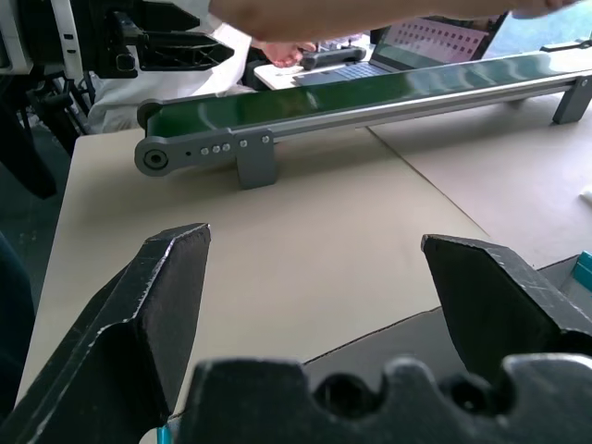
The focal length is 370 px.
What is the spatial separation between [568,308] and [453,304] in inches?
1.08

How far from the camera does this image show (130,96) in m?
0.734

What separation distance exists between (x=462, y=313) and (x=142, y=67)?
299 millimetres

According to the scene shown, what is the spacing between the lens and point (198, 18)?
298mm

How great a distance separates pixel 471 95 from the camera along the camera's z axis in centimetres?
37.1

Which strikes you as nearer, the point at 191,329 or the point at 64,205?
the point at 191,329

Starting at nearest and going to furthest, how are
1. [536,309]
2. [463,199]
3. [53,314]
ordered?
[536,309] → [53,314] → [463,199]

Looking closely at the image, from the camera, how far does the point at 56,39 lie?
0.249 m

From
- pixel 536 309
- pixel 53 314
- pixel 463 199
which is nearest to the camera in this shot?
pixel 536 309

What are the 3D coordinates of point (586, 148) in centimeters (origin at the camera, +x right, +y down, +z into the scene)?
(35.4, -8.7, 43.2)

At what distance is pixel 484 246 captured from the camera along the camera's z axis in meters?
0.078

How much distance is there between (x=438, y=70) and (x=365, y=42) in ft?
1.809

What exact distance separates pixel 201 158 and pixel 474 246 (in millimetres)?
284

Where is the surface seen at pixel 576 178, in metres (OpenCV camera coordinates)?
(0.302, -0.044, 0.381)

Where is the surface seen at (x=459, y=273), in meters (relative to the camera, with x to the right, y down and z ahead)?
(0.039, 0.012, 0.085)

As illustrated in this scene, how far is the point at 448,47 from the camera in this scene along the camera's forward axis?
66.1 centimetres

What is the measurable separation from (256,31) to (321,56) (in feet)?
1.787

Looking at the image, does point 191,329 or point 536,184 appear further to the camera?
point 536,184

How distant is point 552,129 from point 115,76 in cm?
50.9

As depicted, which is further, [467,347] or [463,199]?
[463,199]

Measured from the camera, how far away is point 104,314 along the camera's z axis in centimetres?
5.9

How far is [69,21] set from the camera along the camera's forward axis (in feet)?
0.808

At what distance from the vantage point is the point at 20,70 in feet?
0.811
